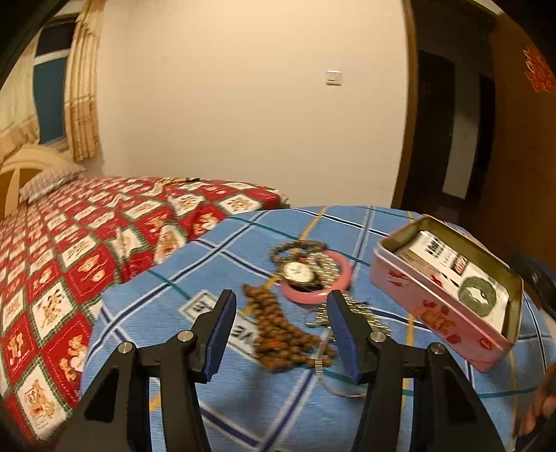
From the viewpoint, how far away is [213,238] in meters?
0.273

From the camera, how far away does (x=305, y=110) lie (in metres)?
1.103

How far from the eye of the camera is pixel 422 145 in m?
2.074

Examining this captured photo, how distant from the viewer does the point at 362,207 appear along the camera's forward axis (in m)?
0.374

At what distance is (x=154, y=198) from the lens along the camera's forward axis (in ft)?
1.413

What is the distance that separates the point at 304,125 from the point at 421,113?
195.6cm

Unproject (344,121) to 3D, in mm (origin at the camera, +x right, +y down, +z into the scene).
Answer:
(374, -684, 1067)

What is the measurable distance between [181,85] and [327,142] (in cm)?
120.7

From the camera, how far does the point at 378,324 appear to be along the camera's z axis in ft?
0.567

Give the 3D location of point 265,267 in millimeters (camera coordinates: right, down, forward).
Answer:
(-17, 32, 246)

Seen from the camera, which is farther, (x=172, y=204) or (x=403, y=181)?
(x=403, y=181)

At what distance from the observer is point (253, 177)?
1446 millimetres

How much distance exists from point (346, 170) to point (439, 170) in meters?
2.006

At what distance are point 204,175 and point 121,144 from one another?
3.518 feet

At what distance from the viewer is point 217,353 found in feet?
0.250

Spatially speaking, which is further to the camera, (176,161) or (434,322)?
(176,161)

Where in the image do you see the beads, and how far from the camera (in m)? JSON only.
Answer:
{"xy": [278, 330], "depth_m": 0.158}

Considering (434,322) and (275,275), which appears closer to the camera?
(434,322)
